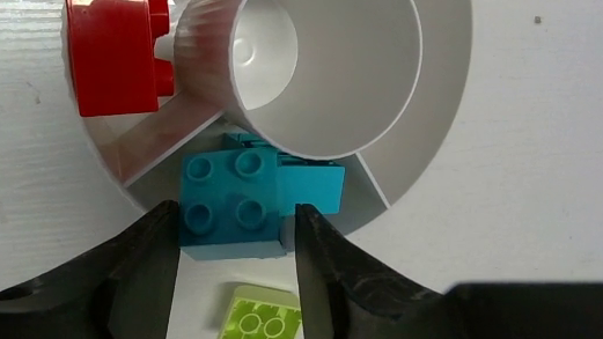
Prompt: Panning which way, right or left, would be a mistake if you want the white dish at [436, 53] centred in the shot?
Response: left

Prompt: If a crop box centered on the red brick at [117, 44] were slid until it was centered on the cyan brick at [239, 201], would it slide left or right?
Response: right

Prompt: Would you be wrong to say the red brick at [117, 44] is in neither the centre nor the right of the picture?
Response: no

